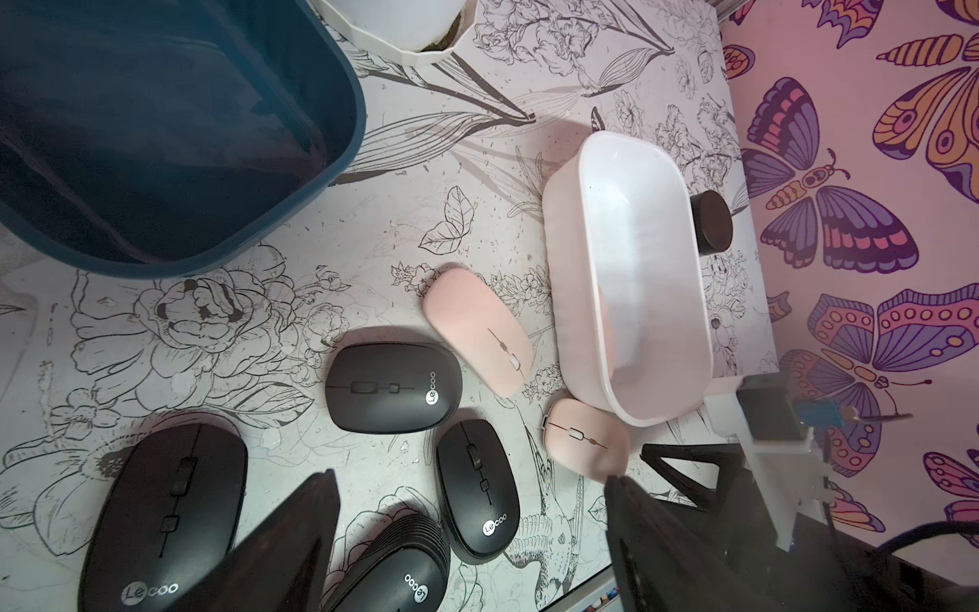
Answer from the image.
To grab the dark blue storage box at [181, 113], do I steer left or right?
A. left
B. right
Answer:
A.
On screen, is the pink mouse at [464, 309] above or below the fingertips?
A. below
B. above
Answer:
B.
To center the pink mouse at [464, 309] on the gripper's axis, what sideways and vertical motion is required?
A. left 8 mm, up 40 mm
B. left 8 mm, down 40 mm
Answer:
B.
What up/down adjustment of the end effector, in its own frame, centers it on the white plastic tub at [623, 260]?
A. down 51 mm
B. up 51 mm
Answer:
A.
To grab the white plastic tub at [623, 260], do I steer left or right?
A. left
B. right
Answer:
B.
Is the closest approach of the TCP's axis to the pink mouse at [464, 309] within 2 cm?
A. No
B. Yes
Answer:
A.
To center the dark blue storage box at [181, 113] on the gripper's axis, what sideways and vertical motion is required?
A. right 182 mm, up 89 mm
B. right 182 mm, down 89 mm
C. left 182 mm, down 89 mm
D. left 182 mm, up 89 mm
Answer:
D.
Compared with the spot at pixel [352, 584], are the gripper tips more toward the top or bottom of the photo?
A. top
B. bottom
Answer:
A.
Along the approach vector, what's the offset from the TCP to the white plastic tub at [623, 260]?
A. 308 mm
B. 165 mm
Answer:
A.
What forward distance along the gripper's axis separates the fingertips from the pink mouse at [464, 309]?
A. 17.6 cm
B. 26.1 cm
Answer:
A.
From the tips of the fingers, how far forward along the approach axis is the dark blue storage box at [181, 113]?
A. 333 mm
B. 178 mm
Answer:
B.
